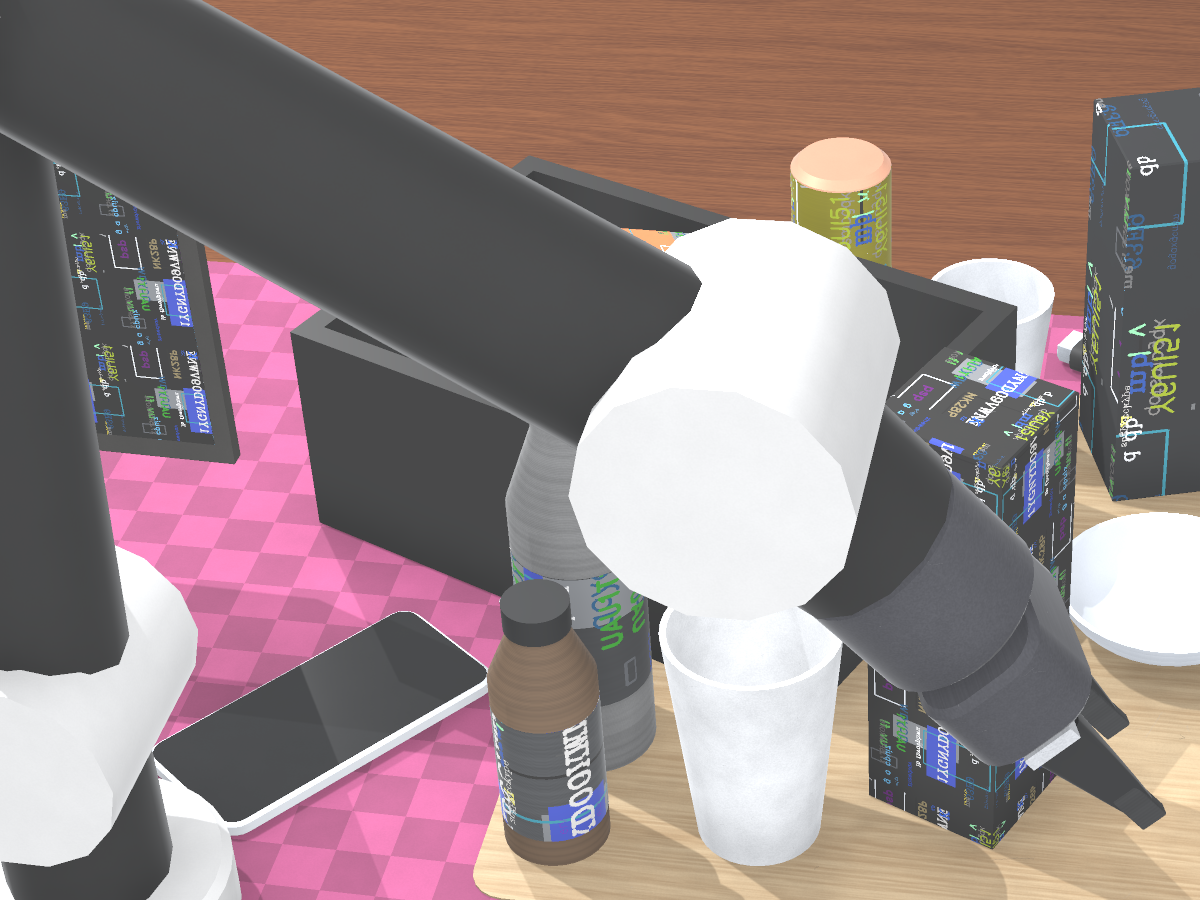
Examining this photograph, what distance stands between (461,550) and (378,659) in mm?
78

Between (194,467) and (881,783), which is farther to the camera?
(194,467)

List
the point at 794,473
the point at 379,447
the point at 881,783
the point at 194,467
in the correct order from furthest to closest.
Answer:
the point at 194,467 > the point at 379,447 > the point at 881,783 > the point at 794,473

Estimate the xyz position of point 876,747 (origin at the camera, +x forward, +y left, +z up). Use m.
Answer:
(1.244, -0.124, -0.133)

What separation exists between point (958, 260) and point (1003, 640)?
1.929 metres

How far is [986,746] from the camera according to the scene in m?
0.976

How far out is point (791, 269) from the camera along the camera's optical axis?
926 millimetres

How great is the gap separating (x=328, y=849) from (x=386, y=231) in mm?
437

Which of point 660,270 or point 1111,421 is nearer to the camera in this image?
point 660,270

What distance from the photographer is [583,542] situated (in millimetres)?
1210

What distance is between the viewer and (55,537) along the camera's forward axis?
1.070 meters

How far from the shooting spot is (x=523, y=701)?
1188mm

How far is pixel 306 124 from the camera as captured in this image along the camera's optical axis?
91.4cm

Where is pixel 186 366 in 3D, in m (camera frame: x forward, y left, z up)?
(1.348, 0.200, 0.040)

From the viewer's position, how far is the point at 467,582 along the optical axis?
140.9 centimetres

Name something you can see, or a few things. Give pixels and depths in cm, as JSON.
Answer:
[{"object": "bottle", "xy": [547, 729], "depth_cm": 119.4}]

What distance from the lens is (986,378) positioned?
1.159m

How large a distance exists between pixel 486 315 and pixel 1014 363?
1.756 feet
